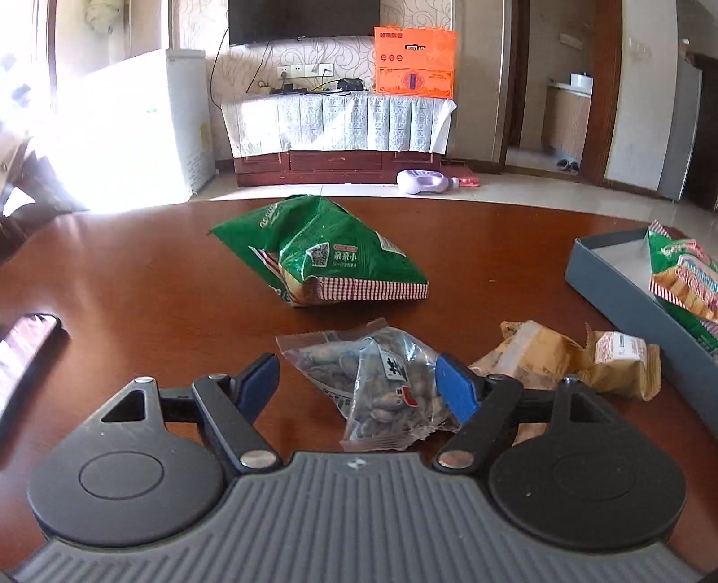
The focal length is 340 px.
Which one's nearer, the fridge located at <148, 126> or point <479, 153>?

The fridge located at <148, 126>.

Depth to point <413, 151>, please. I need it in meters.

1.69 m.

